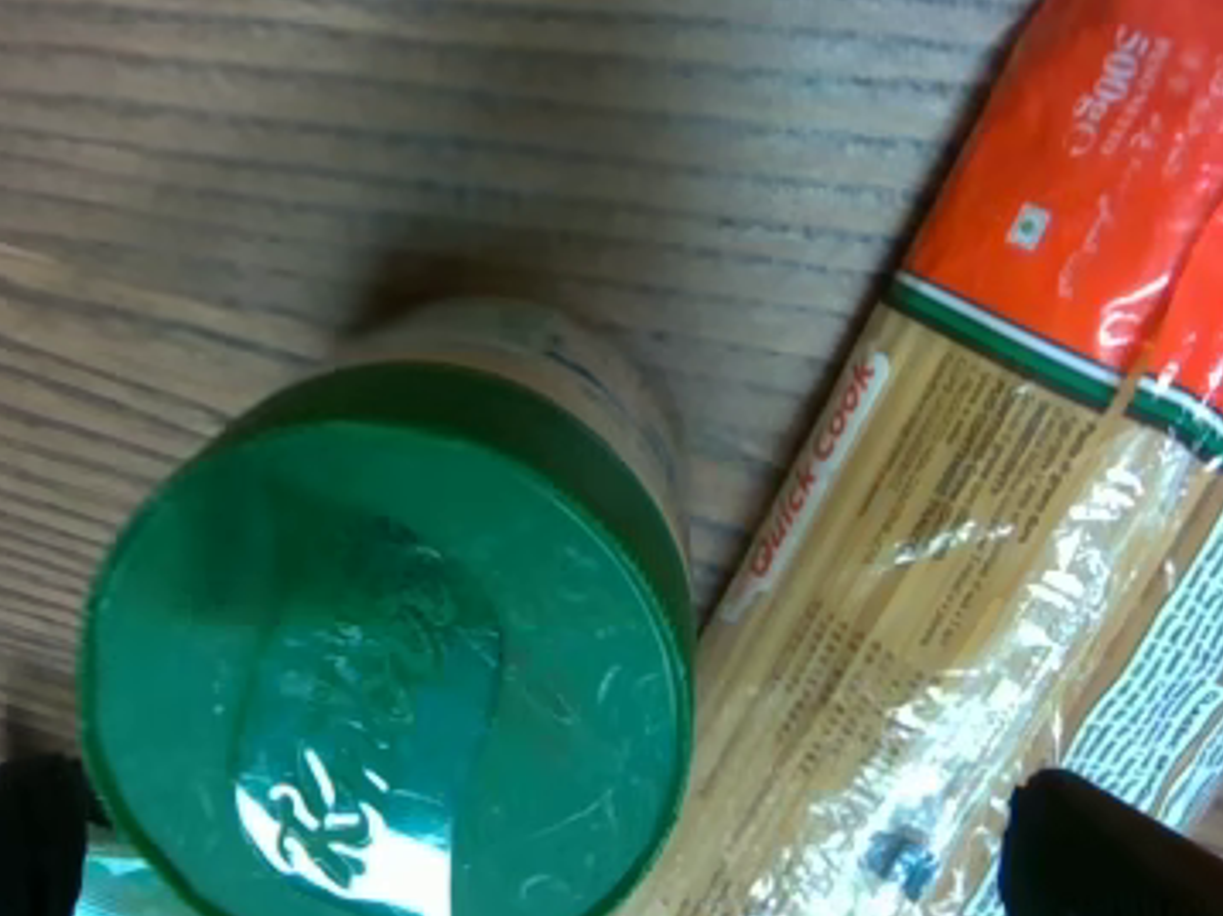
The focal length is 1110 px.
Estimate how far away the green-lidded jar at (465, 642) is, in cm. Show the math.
Physical size: about 6.2 cm
Edge pixels: (87, 642), (691, 642)
Size in the image = 691 - 87 = 604 px
Depth = focal length * physical size / size in the image = 1110 * 6.2 / 604 = 11.4 cm
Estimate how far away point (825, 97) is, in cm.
17.5
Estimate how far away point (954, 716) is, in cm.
16.0
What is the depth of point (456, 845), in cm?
11.6
